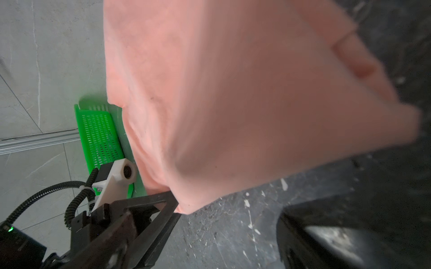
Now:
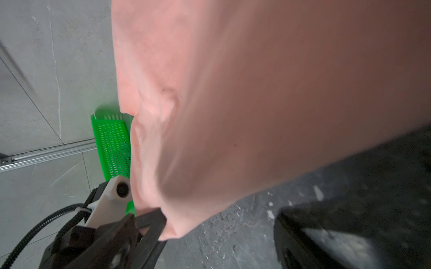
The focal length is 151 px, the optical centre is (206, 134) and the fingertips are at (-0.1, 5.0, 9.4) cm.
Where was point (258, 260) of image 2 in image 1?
[235, 244]
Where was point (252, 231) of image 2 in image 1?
[231, 219]
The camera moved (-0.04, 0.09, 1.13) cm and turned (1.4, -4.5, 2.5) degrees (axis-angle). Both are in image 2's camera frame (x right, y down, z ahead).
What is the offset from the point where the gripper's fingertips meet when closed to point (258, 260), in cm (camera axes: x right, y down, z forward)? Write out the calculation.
Same point in image 1: (235, 244)
Lens distortion: small
Corrected for the turn = (235, 244) rotated by (-1.4, 4.5, -2.5) degrees = (253, 250)
Disparity in y = 250 - 260 = -10 px
Pixels from centre = 250 - 134 = 116 px
Depth = (focal length * move down - pixels from centre * move ahead) / disparity = (151 * 0.09 - 116 * 1.13) / (-10) = (13.59 - 131.08) / (-10) = -117.49 / (-10) = 11.7 cm
Right of the camera ≈ 4.1 cm
Down from the camera ≈ 9.2 cm
From the fingertips = (right, down, depth) - fingertips = (4.1, 9.2, 11.7) - (-0.1, 5.0, 9.4) = (4.2, 4.2, 2.3) cm
If I closed now, would that point be between the fingertips? no
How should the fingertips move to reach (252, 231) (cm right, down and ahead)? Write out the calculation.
Same point in image 1: (231, 219)
Lens distortion: small
Corrected for the turn = (231, 219) rotated by (-1.4, 4.5, -2.5) degrees = (248, 224)
Disparity in y = 224 - 231 = -7 px, too small to triangulate
Estimated depth ≈ 11.6 cm
Right of the camera ≈ 3.6 cm
Down from the camera ≈ 7.0 cm
From the fingertips = (right, down, depth) - fingertips = (3.6, 7.0, 11.6) - (-0.1, 5.0, 9.4) = (3.7, 2.0, 2.2) cm
If I closed now, would that point be between the fingertips? no
